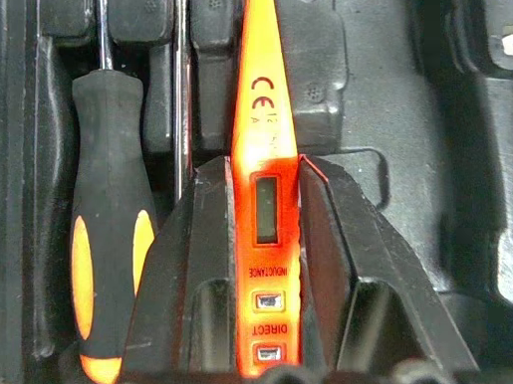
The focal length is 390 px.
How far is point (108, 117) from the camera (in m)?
0.104
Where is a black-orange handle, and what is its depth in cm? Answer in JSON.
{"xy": [111, 238], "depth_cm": 9.6}
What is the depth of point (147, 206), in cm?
10.4
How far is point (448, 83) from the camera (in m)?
0.115
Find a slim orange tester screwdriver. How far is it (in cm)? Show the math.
Location: (264, 59)
Edge pixels: (231, 144), (296, 143)
Size in the image = sqrt((296 - 231)**2 + (144 - 143)**2) = 65 px
Physical size ~ 1.6 cm
Distance from the camera = focal length * physical size / size in the image = 390 * 1.6 / 65 = 9.6 cm
